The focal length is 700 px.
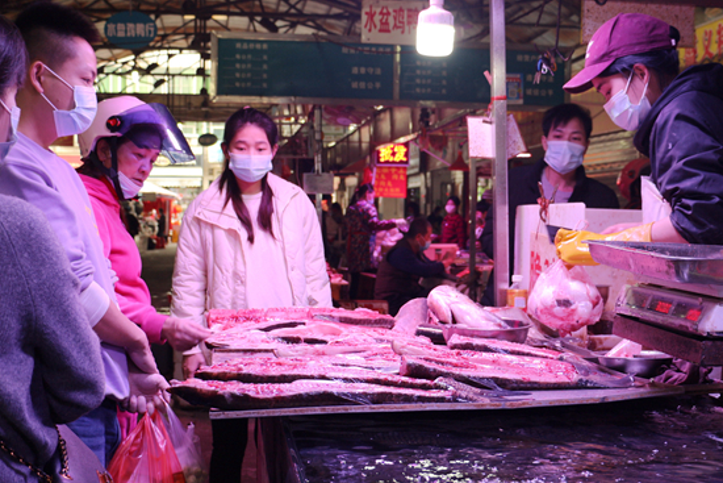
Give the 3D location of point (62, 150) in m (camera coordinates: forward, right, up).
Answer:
(8.35, -3.52, 1.06)

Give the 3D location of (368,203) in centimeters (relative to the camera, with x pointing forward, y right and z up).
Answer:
(926, 10, 50)

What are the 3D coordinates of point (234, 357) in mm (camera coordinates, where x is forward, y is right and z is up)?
(2005, -363, -331)

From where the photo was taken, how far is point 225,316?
282 cm

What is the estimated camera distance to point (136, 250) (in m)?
2.60

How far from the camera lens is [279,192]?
3.54 m

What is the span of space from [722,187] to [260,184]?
2.19 meters

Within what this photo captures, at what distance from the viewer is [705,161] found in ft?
6.73

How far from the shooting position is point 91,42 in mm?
2213

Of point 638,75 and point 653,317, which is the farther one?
point 638,75

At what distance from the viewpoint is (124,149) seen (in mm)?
2670

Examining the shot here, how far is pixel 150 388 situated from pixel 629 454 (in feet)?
4.79

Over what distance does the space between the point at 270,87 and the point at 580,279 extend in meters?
7.30

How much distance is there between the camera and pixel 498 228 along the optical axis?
353cm

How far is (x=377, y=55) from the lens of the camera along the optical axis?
31.3ft

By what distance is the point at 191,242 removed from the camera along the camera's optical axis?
11.3ft

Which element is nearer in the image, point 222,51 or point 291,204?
point 291,204

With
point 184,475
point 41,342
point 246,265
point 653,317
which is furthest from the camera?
point 246,265

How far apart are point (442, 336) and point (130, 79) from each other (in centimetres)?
3222

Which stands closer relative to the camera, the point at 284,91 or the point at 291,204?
the point at 291,204

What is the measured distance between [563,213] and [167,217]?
37.5m

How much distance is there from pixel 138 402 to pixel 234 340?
36 cm

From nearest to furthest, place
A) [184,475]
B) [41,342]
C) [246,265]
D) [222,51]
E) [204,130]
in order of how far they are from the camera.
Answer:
[41,342] → [184,475] → [246,265] → [222,51] → [204,130]
